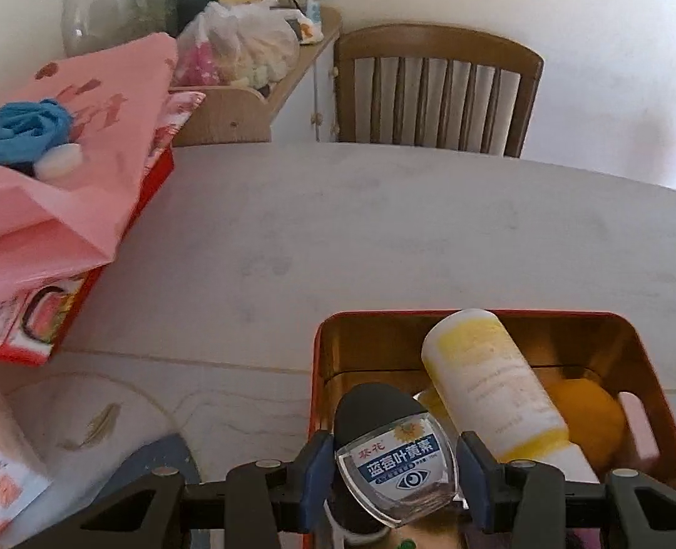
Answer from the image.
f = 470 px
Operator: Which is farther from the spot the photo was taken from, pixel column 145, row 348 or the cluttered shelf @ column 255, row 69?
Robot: As for pixel column 145, row 348 and the cluttered shelf @ column 255, row 69, the farther away is the cluttered shelf @ column 255, row 69.
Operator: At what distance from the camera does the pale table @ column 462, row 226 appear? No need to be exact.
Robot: From where the picture was taken, the pale table @ column 462, row 226 is about 40 cm away.
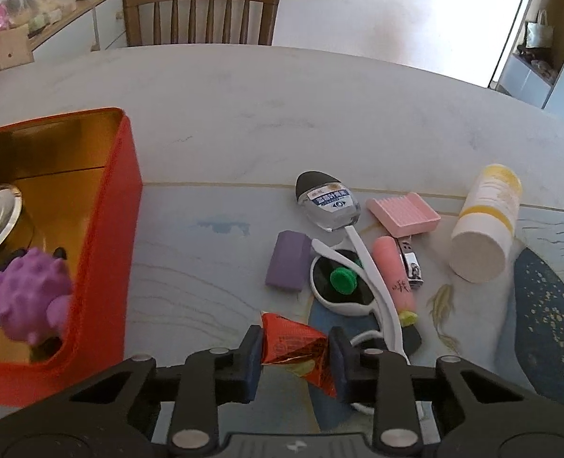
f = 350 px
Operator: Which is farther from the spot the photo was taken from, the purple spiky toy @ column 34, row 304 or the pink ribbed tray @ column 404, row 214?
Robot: As for the purple spiky toy @ column 34, row 304 and the pink ribbed tray @ column 404, row 214, the farther away is the pink ribbed tray.
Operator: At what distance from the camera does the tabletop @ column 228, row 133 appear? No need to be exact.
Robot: From where the picture was taken, the tabletop @ column 228, row 133 is about 31 cm away.
